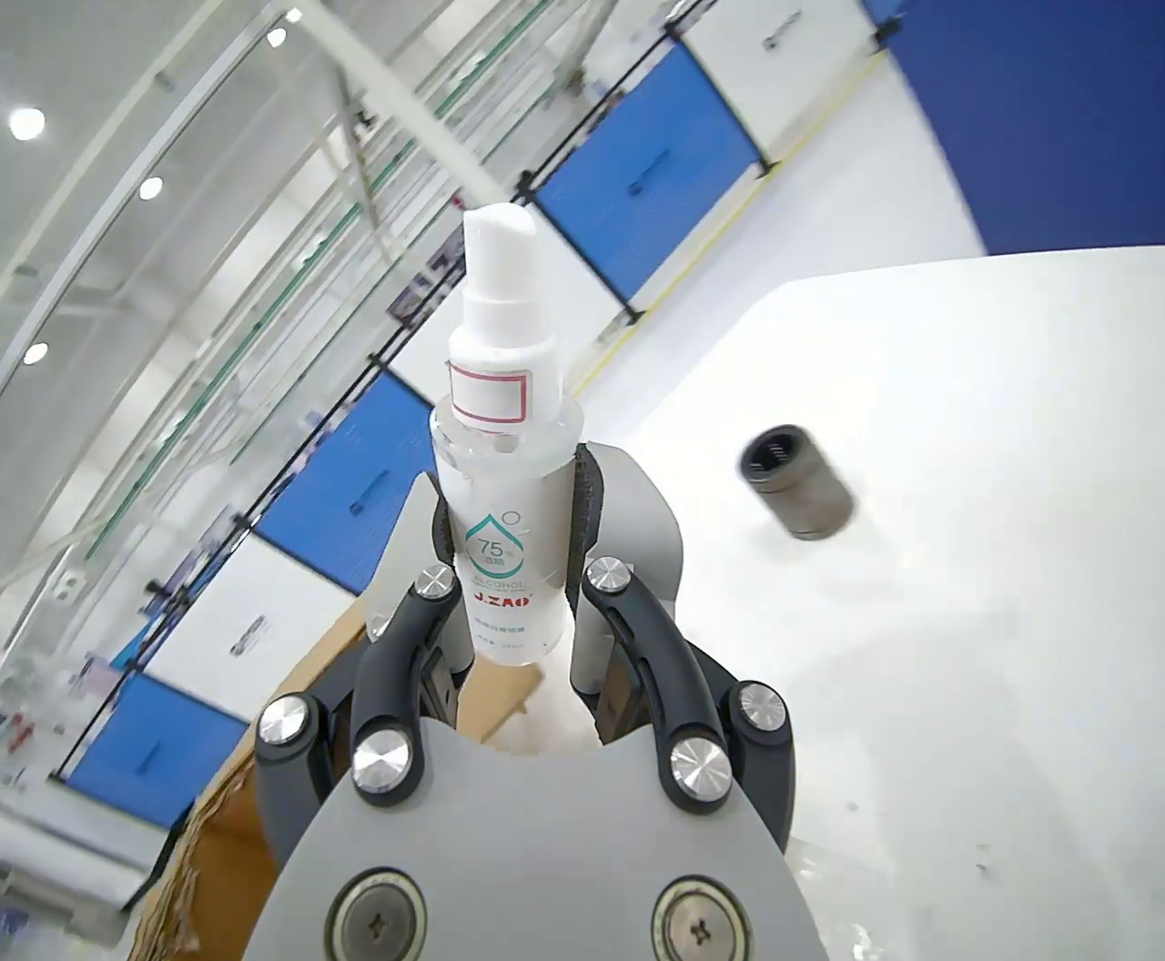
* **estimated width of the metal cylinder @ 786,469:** 0.049m
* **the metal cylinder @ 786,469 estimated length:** 0.085m
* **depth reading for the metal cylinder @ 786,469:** 0.276m
